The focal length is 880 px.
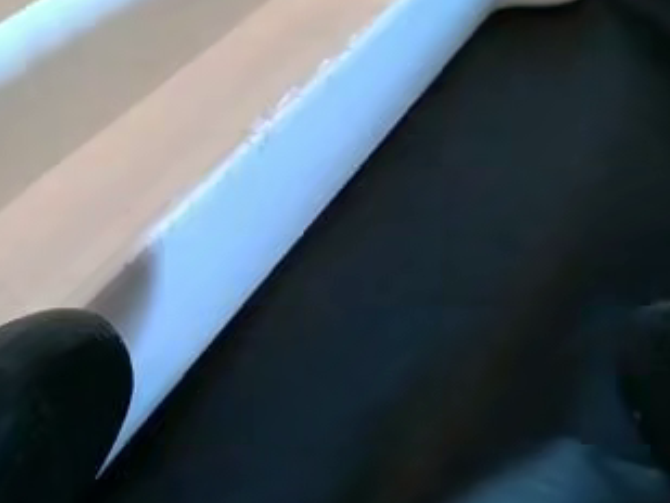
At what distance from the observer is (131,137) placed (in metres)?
0.181

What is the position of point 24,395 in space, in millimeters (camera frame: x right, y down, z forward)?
(-26, 12, 73)

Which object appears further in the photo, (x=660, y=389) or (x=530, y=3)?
(x=530, y=3)

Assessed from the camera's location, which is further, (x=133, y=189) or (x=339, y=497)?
(x=133, y=189)

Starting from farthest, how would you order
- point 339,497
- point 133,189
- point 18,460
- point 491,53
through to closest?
point 491,53 > point 133,189 > point 339,497 > point 18,460

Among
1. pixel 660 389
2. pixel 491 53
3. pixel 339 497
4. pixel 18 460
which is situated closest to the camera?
pixel 18 460

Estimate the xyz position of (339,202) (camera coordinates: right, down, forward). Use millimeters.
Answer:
(1, -10, 176)

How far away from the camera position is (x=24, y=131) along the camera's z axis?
0.161m

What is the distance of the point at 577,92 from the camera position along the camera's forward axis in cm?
21.3

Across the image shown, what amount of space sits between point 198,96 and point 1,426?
5.24 inches

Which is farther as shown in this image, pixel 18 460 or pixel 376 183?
pixel 376 183

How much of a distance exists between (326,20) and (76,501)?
6.13 inches

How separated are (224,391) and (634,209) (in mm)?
96

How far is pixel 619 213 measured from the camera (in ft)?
0.596

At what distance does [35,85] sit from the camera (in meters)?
0.160

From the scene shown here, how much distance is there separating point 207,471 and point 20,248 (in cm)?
5.8

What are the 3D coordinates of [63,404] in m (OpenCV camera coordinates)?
(-0.025, 0.014, 0.079)

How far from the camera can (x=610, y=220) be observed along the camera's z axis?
0.180 m

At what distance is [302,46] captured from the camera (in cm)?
20.9

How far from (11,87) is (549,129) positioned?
11.6 cm

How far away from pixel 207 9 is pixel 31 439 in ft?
0.480

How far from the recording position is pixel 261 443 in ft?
0.436

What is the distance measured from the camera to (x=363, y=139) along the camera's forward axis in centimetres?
17.8
